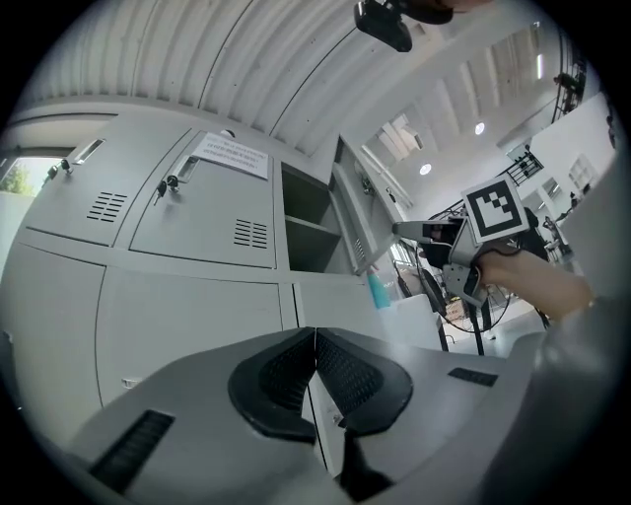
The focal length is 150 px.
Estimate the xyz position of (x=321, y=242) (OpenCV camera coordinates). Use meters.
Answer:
(0.023, -0.046, 0.607)

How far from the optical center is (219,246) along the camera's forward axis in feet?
0.782

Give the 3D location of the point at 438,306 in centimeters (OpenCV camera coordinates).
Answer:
(158.4, 68.9, 155.2)

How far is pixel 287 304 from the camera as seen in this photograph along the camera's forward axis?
27.3 centimetres

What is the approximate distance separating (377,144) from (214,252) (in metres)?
4.851

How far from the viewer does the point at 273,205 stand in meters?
0.369

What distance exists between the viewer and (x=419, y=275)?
69.96 inches

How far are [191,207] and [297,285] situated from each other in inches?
10.26

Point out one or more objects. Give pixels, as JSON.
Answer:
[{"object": "door", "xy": [355, 211]}]

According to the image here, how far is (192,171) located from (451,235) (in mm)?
499

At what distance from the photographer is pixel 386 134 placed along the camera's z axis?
10.613 ft

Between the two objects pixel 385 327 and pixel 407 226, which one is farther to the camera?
pixel 385 327

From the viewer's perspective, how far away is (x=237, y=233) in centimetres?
27.2

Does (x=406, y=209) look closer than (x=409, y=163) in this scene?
No

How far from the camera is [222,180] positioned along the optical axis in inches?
11.70

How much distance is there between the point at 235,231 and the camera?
0.270m

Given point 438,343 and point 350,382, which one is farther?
point 438,343

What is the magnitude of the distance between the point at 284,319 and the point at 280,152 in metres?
1.470
